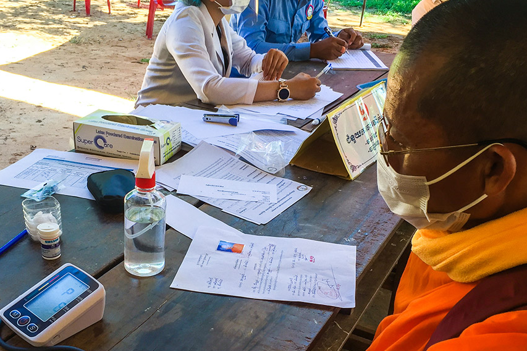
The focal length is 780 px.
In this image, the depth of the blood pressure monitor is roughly 0.926 m.
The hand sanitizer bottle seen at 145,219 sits 1.091 m from the camera.
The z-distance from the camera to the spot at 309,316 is 0.987 m.
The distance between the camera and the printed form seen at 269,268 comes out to 1.076 m.
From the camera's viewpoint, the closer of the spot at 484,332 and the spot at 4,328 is the spot at 484,332.
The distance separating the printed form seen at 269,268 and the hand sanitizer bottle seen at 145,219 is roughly 0.185 m.
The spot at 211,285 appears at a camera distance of 1.035 m.
